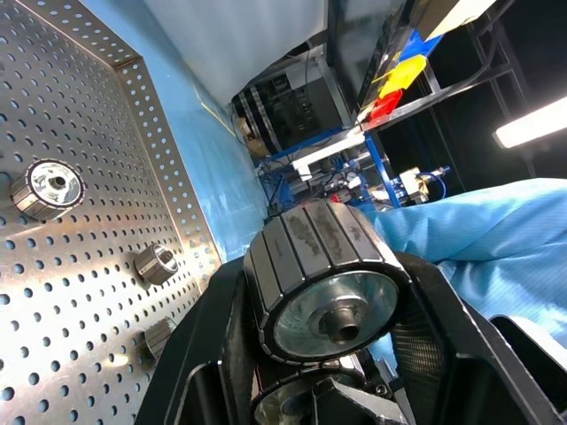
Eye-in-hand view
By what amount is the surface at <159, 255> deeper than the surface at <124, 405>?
8.6 centimetres

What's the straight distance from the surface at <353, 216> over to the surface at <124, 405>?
24.7 centimetres

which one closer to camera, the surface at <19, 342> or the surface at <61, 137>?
the surface at <19, 342>

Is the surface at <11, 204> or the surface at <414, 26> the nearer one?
the surface at <11, 204>

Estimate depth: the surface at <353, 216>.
8.8 centimetres

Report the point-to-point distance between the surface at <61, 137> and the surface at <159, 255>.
13.2 centimetres

